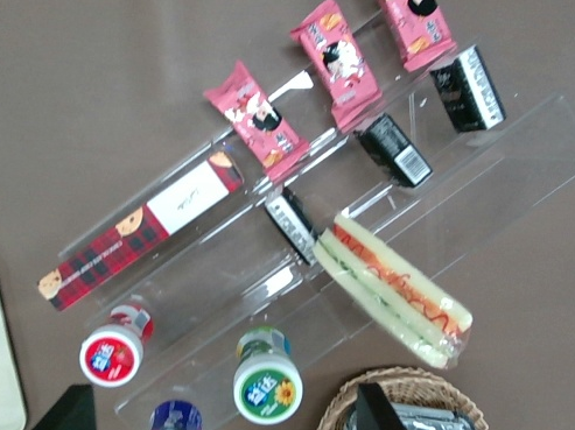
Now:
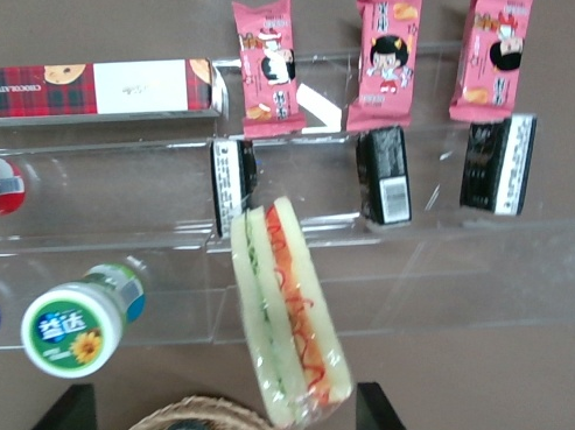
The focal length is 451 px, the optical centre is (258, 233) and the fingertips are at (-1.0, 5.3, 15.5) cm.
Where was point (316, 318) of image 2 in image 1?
[418, 283]
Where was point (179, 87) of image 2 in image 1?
[214, 181]
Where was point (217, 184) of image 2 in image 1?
[285, 232]
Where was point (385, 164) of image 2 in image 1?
[391, 146]
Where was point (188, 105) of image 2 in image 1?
[227, 189]
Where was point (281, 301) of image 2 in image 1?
[386, 286]
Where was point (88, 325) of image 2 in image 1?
[277, 379]
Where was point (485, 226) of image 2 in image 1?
[487, 140]
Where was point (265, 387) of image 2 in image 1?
[415, 348]
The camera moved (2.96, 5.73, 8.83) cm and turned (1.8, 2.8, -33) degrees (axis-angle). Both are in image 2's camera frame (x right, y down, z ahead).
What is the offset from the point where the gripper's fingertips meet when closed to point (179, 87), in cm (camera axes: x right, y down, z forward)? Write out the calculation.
In image 1: (214, 181)
Lens distortion: small
Corrected for the turn = (214, 181) rotated by (-1.8, -2.8, 33) degrees = (225, 173)
Disparity in y = 173 − 87 = 86 px
Pixels from centre = 173 − 233 = -60 px
Depth = (focal length × move down − pixels from centre × move ahead) ÷ disparity = (451 × 5.73 − (-60) × 8.83) ÷ 86 = (2584.23 − (-529.8)) ÷ 86 = 3114.03 ÷ 86 = 36.2 cm
Right of the camera = (x − centre x) × depth ÷ focal length = (179 − 258) × 36.2 ÷ 451 = -6.3 cm
Down from the camera = (y − centre y) × depth ÷ focal length = (87 − 233) × 36.2 ÷ 451 = -11.7 cm
From the fingertips = (right, down, depth) − fingertips = (-6.3, -11.7, 36.2) − (-1.0, 5.3, 15.5) = (-5.3, -17.0, 20.7) cm
Would closing now pinch that exact spot? no
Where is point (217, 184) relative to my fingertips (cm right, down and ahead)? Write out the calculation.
In image 1: (285, 232)
Lens distortion: small
Corrected for the turn = (285, 232) rotated by (-1.8, -2.8, 33) degrees = (256, 254)
Disparity in y = 254 − 184 = 70 px
Pixels from centre = 254 − 233 = 21 px
Depth = (focal length × move down − pixels from centre × move ahead) ÷ disparity = (451 × 5.73 − 21 × 8.83) ÷ 70 = (2584.23 − 185.43) ÷ 70 = 2398.8 ÷ 70 = 34.3 cm
Right of the camera = (x − centre x) × depth ÷ focal length = (217 − 258) × 34.3 ÷ 451 = -3.1 cm
Down from the camera = (y − centre y) × depth ÷ focal length = (184 − 233) × 34.3 ÷ 451 = -3.7 cm
From the fingertips = (right, down, depth) − fingertips = (-3.1, -3.7, 34.3) − (-1.0, 5.3, 15.5) = (-2.1, -9.0, 18.8) cm
Would closing now pinch that exact spot? no
